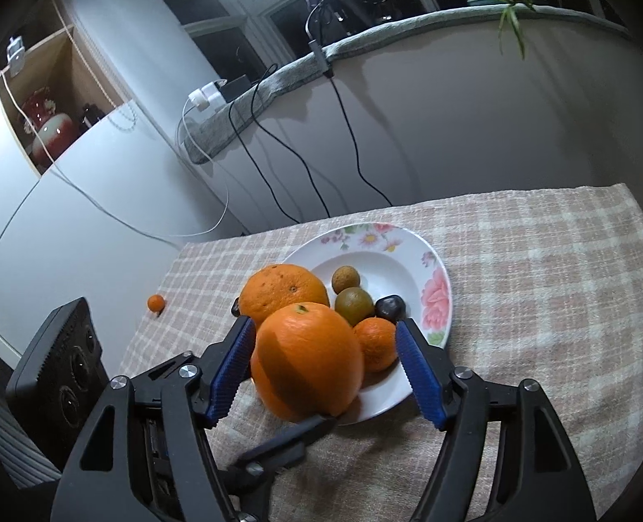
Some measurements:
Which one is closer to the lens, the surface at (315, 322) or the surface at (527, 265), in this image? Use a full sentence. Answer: Checking the surface at (315, 322) against the surface at (527, 265), the one with less depth is the surface at (315, 322).
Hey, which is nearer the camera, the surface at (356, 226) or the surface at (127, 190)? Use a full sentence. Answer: Between the surface at (356, 226) and the surface at (127, 190), the one that comes first in depth is the surface at (356, 226).
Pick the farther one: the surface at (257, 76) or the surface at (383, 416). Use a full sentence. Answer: In terms of distance to the camera, between the surface at (257, 76) and the surface at (383, 416) the larger belongs to the surface at (257, 76).
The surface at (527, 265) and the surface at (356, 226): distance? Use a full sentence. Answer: The straight-line distance between the surface at (527, 265) and the surface at (356, 226) is 164 millimetres.
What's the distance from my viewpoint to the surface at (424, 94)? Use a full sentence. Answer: From the lens, the surface at (424, 94) is about 300 millimetres away.
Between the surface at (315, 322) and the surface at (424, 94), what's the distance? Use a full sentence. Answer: Between the surface at (315, 322) and the surface at (424, 94), the distance is 367 millimetres.
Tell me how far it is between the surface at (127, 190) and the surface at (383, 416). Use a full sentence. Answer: A string stretched from the surface at (127, 190) to the surface at (383, 416) would measure 628 millimetres.
